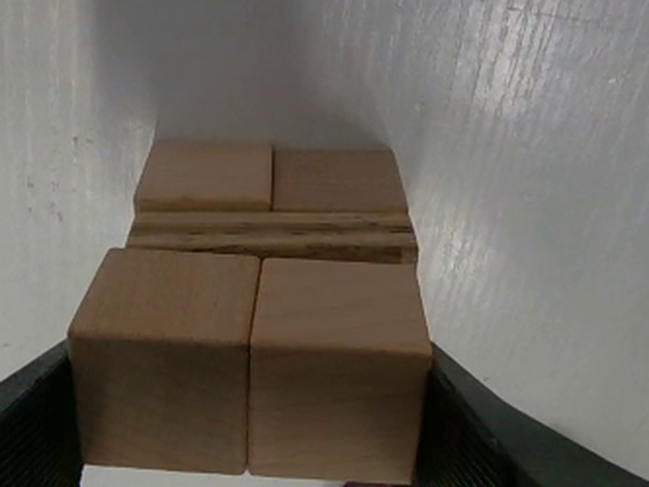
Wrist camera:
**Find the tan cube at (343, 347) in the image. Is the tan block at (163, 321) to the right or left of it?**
Left.

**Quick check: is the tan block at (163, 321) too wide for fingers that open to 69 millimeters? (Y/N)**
N.

